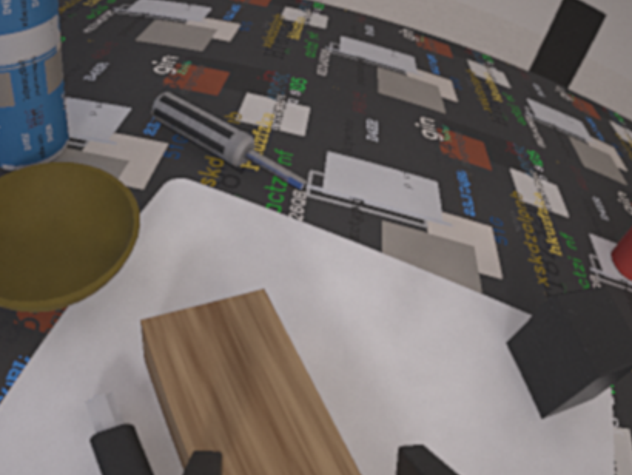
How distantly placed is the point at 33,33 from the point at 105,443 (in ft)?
0.626

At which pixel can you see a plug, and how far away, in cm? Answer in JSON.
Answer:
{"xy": [122, 463], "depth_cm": 14.5}

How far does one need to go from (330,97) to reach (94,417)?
29.9cm

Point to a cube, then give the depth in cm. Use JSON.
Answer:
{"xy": [574, 349], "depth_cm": 19.9}

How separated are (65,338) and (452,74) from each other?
0.447 metres

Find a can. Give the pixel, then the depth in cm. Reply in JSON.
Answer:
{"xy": [14, 43], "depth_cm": 18.9}

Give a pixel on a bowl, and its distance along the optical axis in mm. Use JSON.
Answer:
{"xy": [45, 236], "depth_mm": 214}

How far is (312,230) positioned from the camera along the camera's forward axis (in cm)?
26.7

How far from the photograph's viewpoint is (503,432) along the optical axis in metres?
0.208

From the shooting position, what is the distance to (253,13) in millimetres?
476

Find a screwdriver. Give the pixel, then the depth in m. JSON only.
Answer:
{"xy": [216, 136], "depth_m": 0.279}

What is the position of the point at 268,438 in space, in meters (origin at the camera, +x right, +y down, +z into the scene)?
(-0.015, 0.066, 0.150)

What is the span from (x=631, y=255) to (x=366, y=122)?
0.228 metres

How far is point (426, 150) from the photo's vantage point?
35.9cm

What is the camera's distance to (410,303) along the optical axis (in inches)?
9.80

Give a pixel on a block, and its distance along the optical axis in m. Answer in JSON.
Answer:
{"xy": [273, 469], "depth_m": 0.143}

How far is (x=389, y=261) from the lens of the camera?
266 millimetres

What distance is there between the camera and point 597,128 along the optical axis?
0.515m

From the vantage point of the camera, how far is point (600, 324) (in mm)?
207

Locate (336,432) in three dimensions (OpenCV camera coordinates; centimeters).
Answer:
(0.8, 6.7, 15.7)
